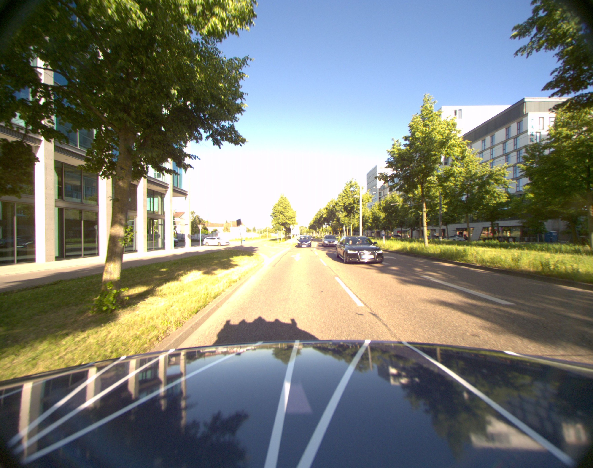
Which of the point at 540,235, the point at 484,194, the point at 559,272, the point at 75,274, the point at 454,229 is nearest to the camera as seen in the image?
the point at 559,272

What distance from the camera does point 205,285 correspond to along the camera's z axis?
6.56 metres

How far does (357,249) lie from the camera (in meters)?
11.2

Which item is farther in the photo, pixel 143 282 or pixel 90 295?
pixel 143 282

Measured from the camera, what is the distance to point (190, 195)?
91.2ft

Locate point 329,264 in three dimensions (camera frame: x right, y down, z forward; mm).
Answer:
(1774, 1585, 11736)

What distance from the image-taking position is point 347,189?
3330cm

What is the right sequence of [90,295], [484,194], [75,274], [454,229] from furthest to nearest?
[454,229]
[484,194]
[75,274]
[90,295]

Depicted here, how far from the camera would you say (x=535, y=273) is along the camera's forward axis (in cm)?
708

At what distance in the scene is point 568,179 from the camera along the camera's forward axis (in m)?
14.7

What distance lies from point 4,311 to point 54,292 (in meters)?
1.93

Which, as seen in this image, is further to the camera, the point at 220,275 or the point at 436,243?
the point at 436,243

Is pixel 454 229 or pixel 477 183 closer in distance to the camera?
pixel 477 183

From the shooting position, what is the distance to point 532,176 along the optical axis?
17.4 metres

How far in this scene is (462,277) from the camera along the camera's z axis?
7937 millimetres

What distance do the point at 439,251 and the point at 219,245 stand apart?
93.9 feet

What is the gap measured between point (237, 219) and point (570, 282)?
19.0 meters

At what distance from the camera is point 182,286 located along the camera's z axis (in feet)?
21.7

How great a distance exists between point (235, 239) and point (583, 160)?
46.5 meters

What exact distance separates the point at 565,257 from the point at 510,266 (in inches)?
390

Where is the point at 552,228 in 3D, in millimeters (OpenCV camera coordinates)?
(51088, -1651, 41747)

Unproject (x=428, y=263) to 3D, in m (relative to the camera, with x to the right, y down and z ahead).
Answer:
(7.32, 1.50, 11.63)

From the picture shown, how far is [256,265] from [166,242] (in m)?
18.1
